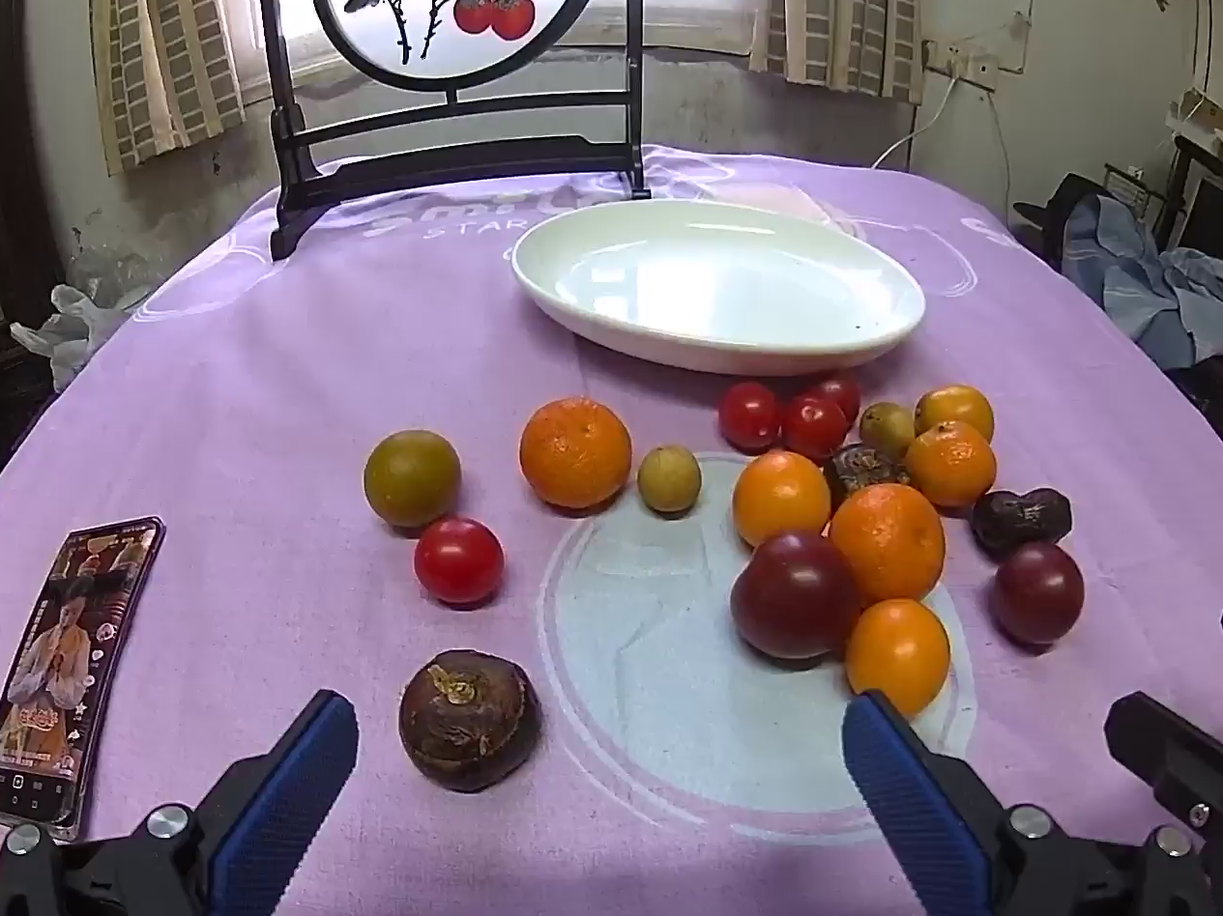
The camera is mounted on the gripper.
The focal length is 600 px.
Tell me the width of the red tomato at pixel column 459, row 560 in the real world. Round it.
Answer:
0.03 m.
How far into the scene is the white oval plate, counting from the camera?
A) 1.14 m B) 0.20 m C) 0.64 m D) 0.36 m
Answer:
D)
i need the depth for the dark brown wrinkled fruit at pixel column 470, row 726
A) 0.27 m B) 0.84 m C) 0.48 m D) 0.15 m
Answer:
D)
